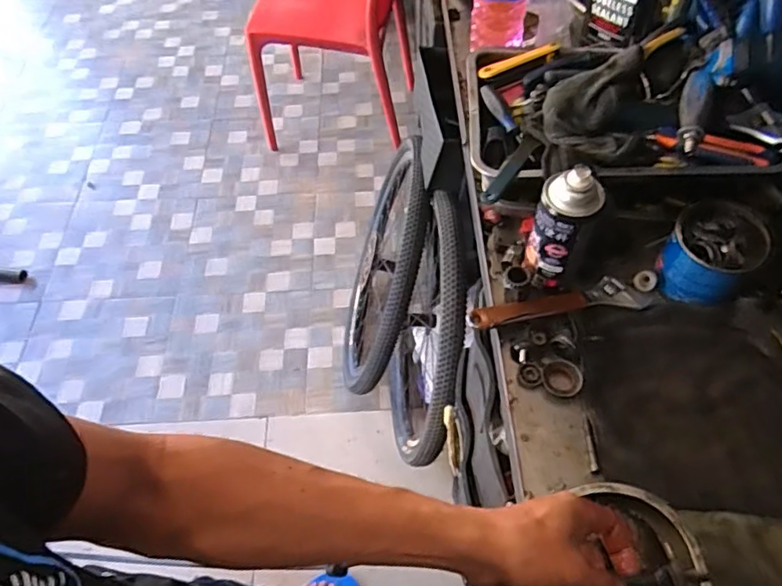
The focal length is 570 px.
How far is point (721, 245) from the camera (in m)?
0.643
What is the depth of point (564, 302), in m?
0.679
